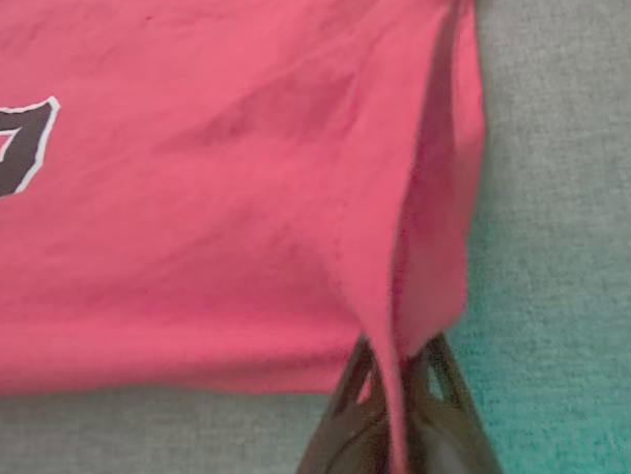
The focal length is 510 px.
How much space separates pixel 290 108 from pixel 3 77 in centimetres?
12.6

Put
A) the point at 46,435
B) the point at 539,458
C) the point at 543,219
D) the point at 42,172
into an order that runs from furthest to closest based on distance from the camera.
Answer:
the point at 42,172
the point at 46,435
the point at 543,219
the point at 539,458

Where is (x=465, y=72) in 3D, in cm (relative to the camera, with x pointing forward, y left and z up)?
(14.4, -4.2, 4.6)

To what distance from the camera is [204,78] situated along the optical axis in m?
0.17

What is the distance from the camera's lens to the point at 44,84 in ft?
0.66

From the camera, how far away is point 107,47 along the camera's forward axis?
0.20m

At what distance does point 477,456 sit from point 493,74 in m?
0.11

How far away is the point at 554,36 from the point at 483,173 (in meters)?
0.05

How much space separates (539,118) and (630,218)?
3.7 cm

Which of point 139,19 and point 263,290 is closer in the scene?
point 263,290

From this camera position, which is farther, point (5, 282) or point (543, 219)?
point (5, 282)

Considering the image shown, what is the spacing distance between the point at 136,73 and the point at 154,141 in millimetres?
37

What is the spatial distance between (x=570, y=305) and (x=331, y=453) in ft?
0.22

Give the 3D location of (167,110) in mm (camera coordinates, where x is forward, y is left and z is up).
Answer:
(169, 44, 38)

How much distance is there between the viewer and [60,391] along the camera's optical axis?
0.14 metres

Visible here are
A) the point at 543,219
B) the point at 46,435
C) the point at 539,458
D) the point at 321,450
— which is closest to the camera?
the point at 321,450

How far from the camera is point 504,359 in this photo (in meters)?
0.11

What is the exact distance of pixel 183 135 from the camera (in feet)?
0.52

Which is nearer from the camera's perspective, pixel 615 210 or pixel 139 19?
pixel 615 210

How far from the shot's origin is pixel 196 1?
0.20 meters

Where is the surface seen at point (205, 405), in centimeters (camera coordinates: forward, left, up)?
(13.0, 2.7, -4.2)

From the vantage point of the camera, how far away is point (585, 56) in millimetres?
138

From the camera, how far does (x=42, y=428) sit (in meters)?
0.14
